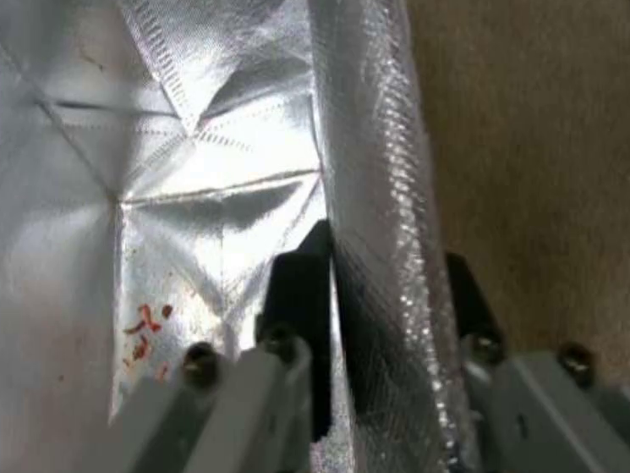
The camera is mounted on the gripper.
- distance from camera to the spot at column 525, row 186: 38.5 centimeters.
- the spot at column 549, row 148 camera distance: 40.0 centimeters.
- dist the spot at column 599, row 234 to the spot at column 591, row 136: 8.6 centimeters.
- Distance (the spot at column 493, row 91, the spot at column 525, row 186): 8.9 centimeters.
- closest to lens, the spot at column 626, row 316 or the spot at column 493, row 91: The spot at column 626, row 316.
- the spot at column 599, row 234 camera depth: 36.8 centimeters.
